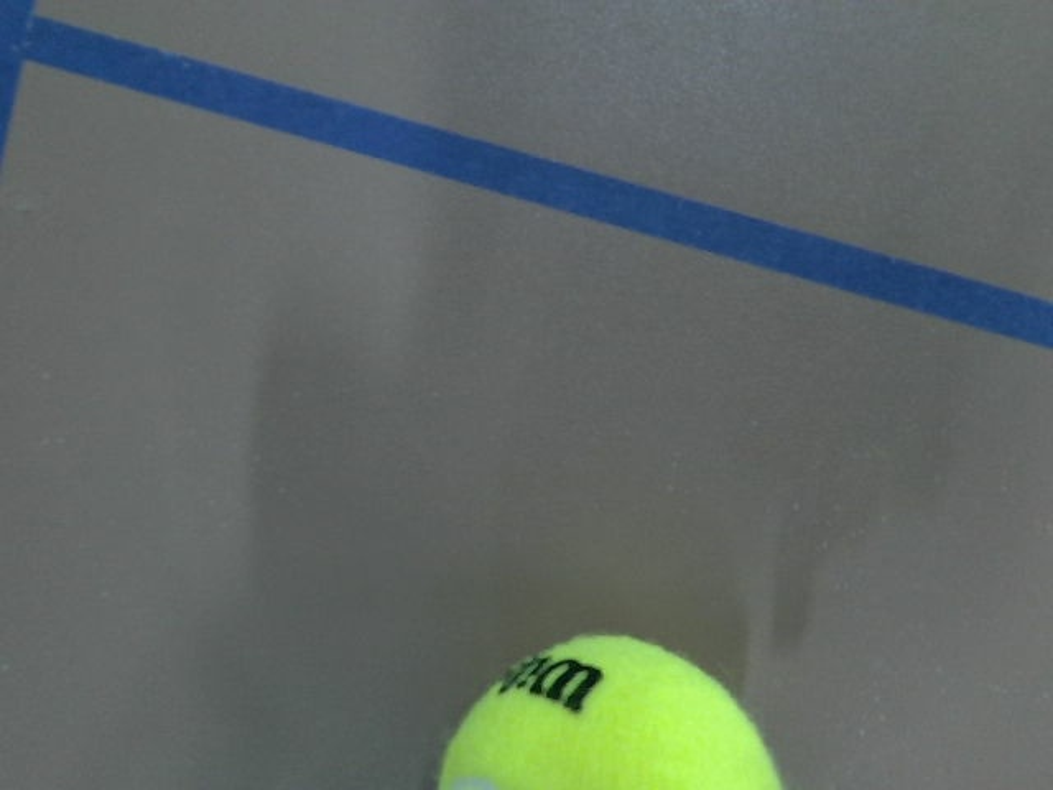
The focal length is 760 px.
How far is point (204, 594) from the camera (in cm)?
18.4
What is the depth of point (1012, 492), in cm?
17.8
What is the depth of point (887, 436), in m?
0.177
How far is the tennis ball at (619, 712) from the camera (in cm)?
14.8
